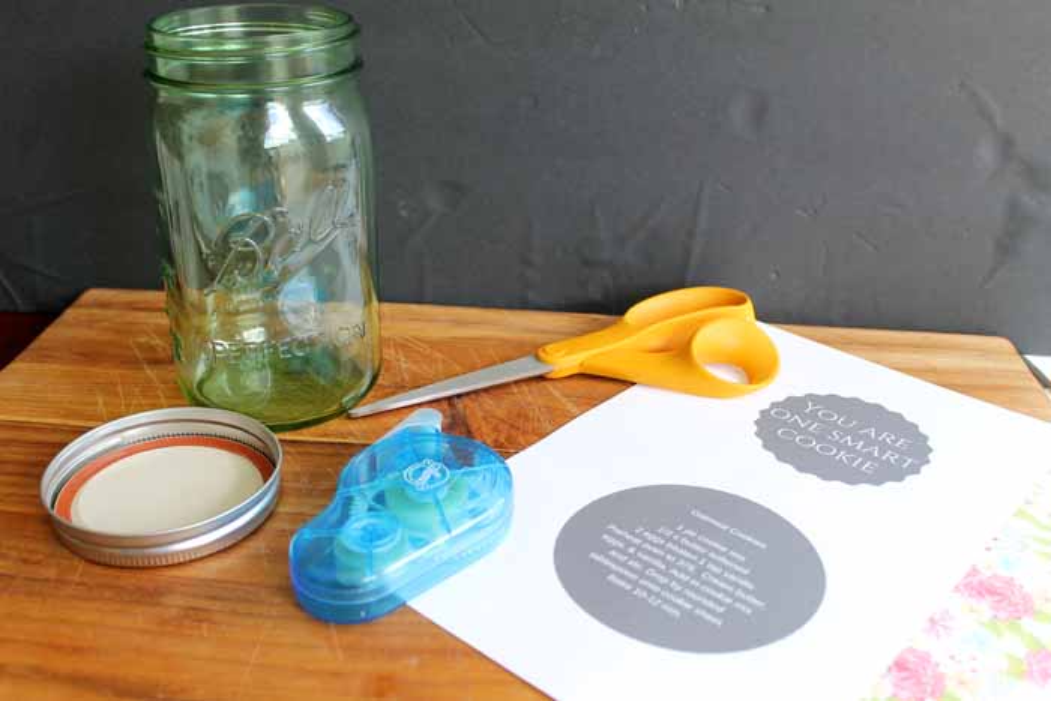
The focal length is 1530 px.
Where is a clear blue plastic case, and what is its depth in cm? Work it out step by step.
Location: (400, 521)
Edge pixels: (301, 602), (493, 452)
Apparent size = √((493 − 301)² + (602 − 452)²) = 244 px
True size ≈ 8.1 cm
Distance from the camera = focal length × true size / apparent size = 1530 × 8.1 / 244 = 50.8 cm
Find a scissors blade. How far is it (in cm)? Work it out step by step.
Location: (458, 385)
Edge pixels: (349, 413), (553, 367)
Apparent size = √((553 − 349)² + (413 − 367)²) = 209 px
True size ≈ 8.5 cm
Distance from the camera = focal length × true size / apparent size = 1530 × 8.5 / 209 = 62.2 cm
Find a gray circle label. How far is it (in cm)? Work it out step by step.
Location: (689, 569)
Edge pixels: (554, 548), (822, 587)
Apparent size = √((822 − 554)² + (587 − 548)²) = 271 px
True size ≈ 9.0 cm
Distance from the camera = focal length × true size / apparent size = 1530 × 9.0 / 271 = 50.8 cm
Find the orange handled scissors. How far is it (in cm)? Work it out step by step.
Location: (641, 350)
Edge pixels: (350, 410), (761, 332)
Apparent size = √((761 − 350)² + (410 − 332)²) = 418 px
True size ≈ 17.6 cm
Distance from the camera = focal length × true size / apparent size = 1530 × 17.6 / 418 = 64.4 cm
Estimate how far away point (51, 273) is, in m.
0.72
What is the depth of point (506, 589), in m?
0.50
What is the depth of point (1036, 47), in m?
0.64
